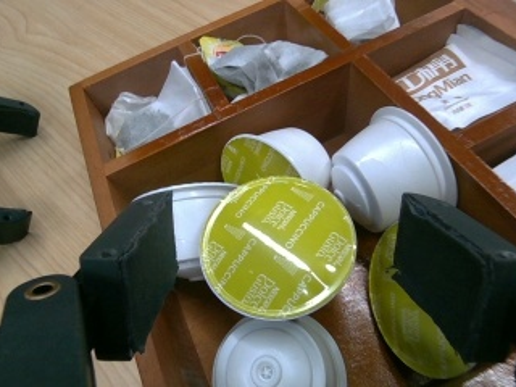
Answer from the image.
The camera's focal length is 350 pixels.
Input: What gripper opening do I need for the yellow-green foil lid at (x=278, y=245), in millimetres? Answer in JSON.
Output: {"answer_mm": 52}
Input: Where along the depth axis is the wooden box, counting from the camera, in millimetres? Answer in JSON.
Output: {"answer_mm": 168}
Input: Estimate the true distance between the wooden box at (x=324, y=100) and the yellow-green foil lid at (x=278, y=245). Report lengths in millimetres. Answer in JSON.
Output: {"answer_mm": 84}
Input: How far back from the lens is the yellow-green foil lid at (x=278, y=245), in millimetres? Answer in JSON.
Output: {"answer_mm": 117}
